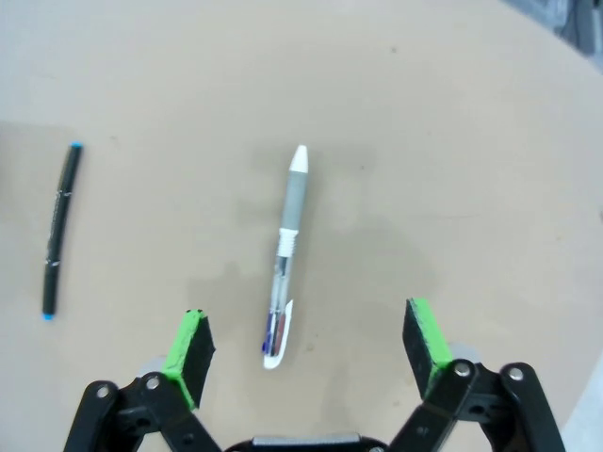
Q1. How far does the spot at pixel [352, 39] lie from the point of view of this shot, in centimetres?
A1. 20 centimetres

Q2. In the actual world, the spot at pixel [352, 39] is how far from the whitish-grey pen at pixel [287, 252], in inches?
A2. 6 inches

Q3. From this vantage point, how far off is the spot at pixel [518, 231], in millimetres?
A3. 222 millimetres

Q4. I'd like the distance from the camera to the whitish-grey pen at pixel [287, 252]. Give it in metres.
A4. 0.21 metres

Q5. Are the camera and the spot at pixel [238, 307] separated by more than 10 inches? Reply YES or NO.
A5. NO

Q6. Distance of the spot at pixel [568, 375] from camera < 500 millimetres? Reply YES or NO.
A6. YES

